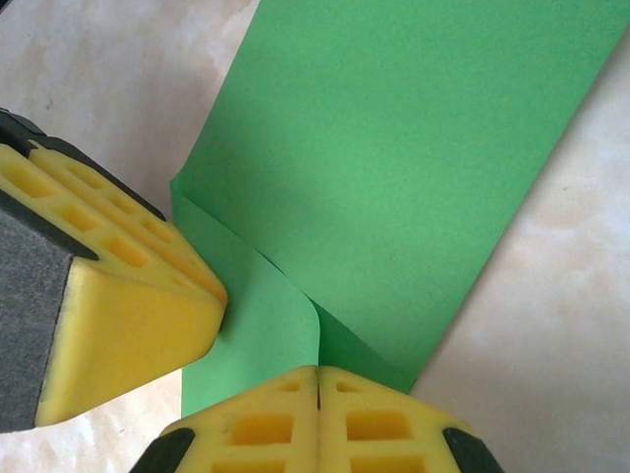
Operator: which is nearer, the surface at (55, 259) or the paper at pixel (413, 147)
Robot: The surface at (55, 259)
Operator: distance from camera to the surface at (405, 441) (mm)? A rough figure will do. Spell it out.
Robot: Sixty millimetres
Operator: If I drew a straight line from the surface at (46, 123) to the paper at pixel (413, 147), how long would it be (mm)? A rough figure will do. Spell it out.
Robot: One hundred seventy-five millimetres
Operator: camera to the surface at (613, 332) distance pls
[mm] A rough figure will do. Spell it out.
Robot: Seventy-one millimetres
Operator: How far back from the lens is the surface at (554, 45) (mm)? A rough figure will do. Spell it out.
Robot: Eighty-four millimetres
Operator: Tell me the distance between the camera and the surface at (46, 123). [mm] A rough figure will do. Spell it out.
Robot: One hundred eighty-one millimetres
